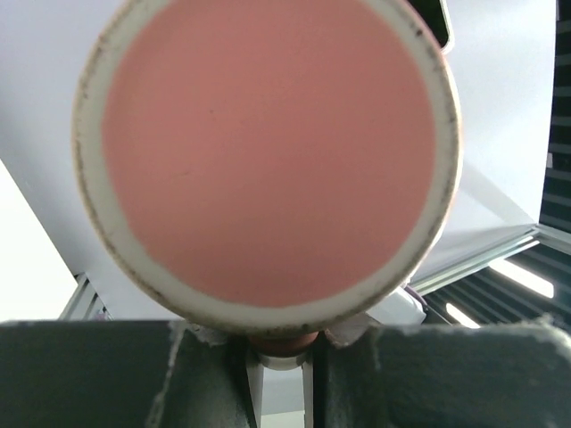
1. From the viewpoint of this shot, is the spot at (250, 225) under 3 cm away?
no
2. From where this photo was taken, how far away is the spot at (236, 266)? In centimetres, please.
~6.2 cm
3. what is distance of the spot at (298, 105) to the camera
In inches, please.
~2.4 in
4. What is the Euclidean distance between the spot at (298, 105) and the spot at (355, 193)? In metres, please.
~0.018 m
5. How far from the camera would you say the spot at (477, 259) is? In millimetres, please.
~783 mm
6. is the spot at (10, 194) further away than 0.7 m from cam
no
